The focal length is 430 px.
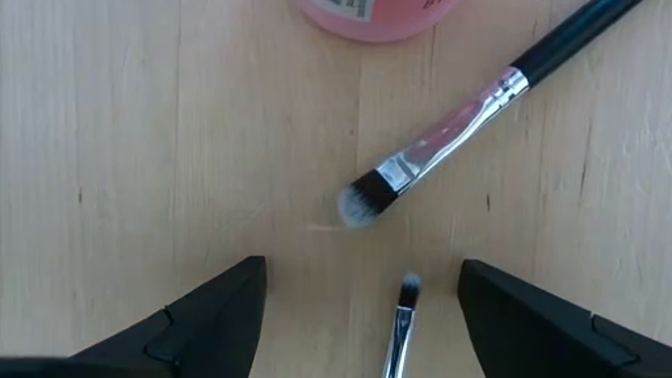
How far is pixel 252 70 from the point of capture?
0.335ft

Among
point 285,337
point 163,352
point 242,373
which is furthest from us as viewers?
point 285,337

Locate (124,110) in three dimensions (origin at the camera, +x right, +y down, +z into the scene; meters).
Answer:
(-0.052, -0.019, 0.102)

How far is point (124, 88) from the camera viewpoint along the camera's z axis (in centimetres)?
10.2

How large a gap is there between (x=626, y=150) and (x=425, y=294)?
5.9cm

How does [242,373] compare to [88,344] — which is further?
[88,344]

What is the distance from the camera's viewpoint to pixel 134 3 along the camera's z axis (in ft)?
0.333

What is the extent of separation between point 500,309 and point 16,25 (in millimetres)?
129

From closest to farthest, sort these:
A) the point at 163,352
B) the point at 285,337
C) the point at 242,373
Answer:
1. the point at 163,352
2. the point at 242,373
3. the point at 285,337

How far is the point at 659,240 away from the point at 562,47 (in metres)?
0.052

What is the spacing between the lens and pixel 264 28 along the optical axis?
10.2 cm

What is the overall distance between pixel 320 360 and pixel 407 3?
0.083 meters

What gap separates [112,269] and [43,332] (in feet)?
0.082

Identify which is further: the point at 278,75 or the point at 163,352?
the point at 278,75

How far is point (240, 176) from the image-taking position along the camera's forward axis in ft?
0.338

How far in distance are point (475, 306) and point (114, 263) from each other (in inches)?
3.47

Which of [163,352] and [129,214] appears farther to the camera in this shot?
[129,214]

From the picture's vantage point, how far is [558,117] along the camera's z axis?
0.103m

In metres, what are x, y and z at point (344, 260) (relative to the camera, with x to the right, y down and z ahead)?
(0.002, 0.018, 0.104)

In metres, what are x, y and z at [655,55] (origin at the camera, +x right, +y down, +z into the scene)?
(0.075, -0.031, 0.102)

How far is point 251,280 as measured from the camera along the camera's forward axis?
0.090m

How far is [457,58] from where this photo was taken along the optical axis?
102 mm

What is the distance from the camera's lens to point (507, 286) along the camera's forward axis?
87 millimetres
